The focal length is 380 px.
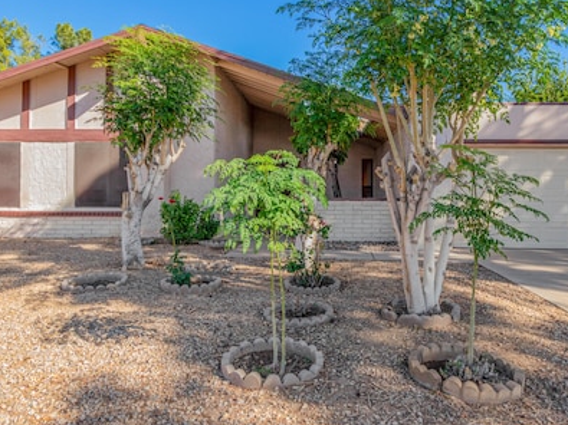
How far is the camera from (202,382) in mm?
2965

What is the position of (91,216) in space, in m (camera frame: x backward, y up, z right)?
(-10.89, -0.07, -5.16)

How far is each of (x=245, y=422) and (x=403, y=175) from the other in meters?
2.80

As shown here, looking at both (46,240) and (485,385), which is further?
(46,240)

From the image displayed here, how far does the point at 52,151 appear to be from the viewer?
36.2 feet

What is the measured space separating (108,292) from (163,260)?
2.21 m

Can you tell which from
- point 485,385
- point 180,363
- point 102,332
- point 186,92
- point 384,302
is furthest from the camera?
point 186,92

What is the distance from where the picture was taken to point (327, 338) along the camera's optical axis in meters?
3.67

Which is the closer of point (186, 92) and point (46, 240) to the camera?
point (186, 92)

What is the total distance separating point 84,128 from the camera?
35.6ft

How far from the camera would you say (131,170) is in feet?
22.2

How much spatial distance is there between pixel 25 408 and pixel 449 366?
2980 millimetres

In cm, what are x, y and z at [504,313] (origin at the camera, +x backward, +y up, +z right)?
(-421, -114, 250)

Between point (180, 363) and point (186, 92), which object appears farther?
point (186, 92)

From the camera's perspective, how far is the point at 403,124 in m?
4.18

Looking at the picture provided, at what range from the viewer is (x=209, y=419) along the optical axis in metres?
2.50

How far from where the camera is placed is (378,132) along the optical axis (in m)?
11.3

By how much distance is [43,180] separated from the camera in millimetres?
11078

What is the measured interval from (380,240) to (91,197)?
7.87m

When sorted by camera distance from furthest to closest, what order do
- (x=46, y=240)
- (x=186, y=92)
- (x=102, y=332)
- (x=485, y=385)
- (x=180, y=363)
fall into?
1. (x=46, y=240)
2. (x=186, y=92)
3. (x=102, y=332)
4. (x=180, y=363)
5. (x=485, y=385)

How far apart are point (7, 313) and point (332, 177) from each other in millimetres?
10220

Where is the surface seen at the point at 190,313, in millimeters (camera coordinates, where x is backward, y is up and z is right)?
(-4447, -1124, -1020)

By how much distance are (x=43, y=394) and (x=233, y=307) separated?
202 cm
